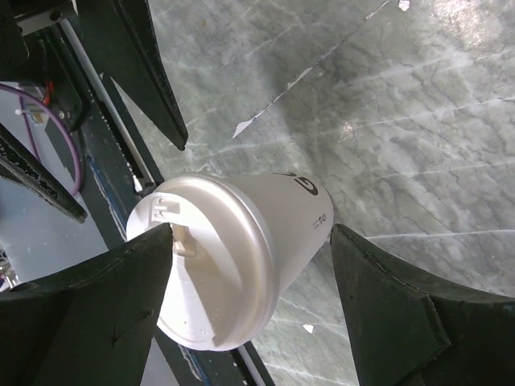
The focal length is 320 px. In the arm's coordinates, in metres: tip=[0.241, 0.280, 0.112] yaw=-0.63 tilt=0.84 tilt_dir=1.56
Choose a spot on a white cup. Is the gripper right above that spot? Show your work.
White cup: at (247, 232)
Spot straight below the gripper: (252, 230)
Gap right in the picture ≈ 0.008 m
Gap up in the picture ≈ 0.004 m
Picture right, in the arm's axes = (cos(yaw), sin(yaw)) = (cos(-0.63), sin(-0.63)) = (0.808, -0.589)
Picture up, in the arm's axes = (-sin(yaw), cos(yaw)) = (0.589, 0.808)
Move = gap right × picture right + gap up × picture up = 0.008 × (0.808, -0.589) + 0.004 × (0.589, 0.808) = (0.009, -0.001) m
Goal = tip + move = (0.241, 0.280) + (0.009, -0.001) = (0.250, 0.279) m
Distance to move = √(0.009² + (-0.001)²) = 0.009 m
Lined up (within 0.02 m)? 0.009 < 0.02, so yes
